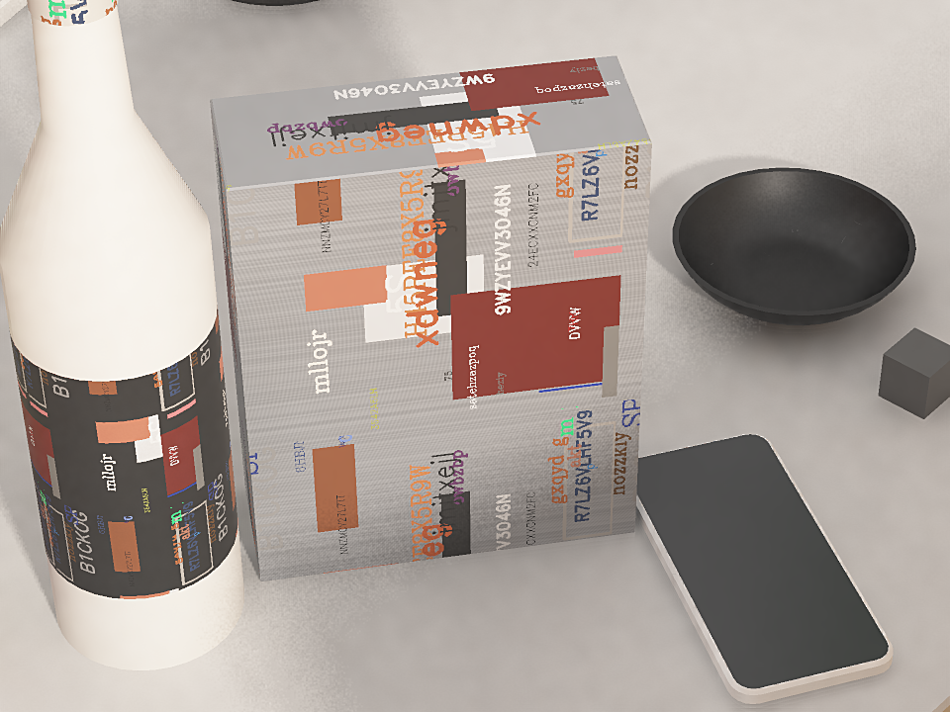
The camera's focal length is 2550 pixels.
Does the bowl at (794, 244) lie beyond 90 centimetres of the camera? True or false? True.
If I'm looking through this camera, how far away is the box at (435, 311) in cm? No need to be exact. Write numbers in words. Ninety-six centimetres.
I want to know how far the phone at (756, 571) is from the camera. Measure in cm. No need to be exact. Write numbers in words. One hundred three centimetres.
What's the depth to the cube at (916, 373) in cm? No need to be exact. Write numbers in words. One hundred ten centimetres.
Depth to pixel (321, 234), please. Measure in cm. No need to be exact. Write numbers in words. Ninety-three centimetres.
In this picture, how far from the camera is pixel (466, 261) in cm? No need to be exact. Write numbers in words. Ninety-five centimetres.
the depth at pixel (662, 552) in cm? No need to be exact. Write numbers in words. One hundred four centimetres.
